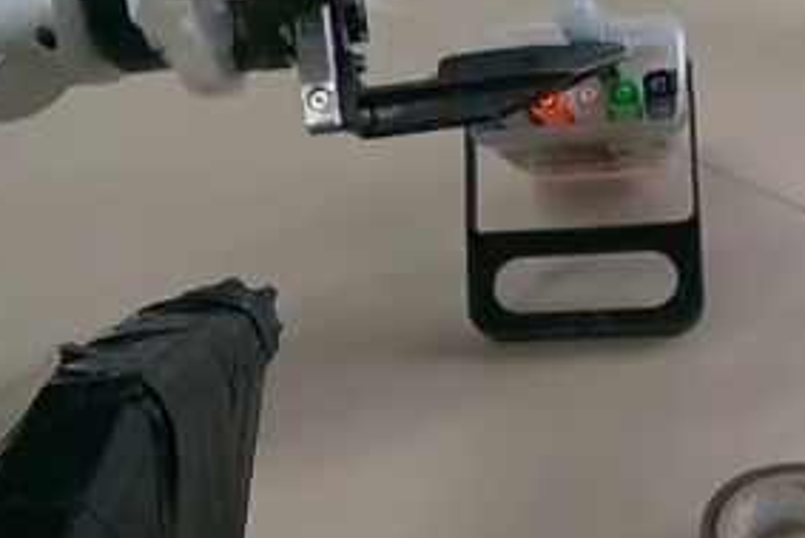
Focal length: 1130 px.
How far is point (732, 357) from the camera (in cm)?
35.0
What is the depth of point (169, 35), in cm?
28.1
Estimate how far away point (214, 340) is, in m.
0.09
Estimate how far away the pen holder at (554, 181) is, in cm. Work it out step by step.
Physical span ≈ 7.9 cm
Edge pixels: (466, 185), (699, 176)
Apparent span = sqrt((699 - 466)^2 + (185 - 176)^2) = 233 px
Depth = focal length * physical span / apparent span = 1130 * 7.9 / 233 = 38.3 cm
